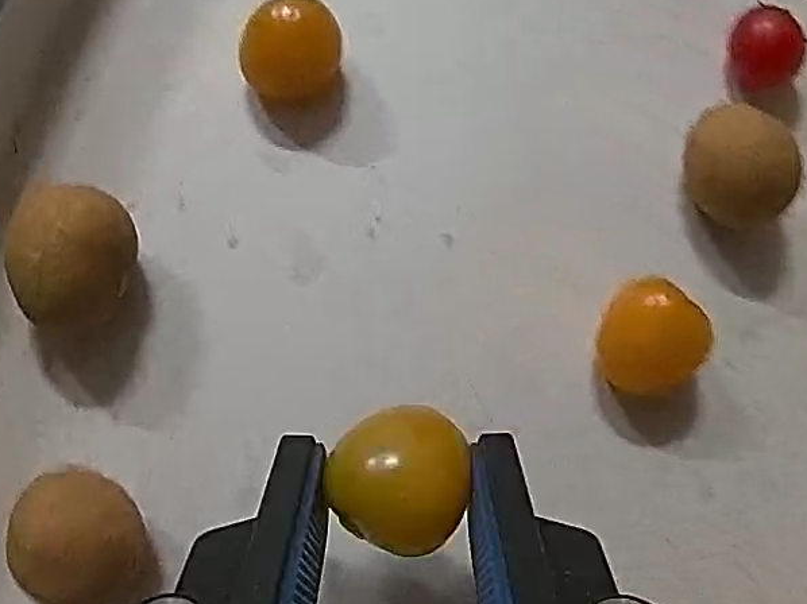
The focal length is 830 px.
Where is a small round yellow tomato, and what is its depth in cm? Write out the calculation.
Location: (397, 480)
Edges: (370, 544), (431, 407)
Size in pixels = √((431 − 370)² + (544 − 407)²) = 150 px
Actual size ≈ 2.1 cm
Distance from the camera = focal length × actual size / size in pixels = 830 × 2.1 / 150 = 11.6 cm
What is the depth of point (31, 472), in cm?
14.4
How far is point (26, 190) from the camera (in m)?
0.16
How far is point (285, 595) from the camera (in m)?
0.09
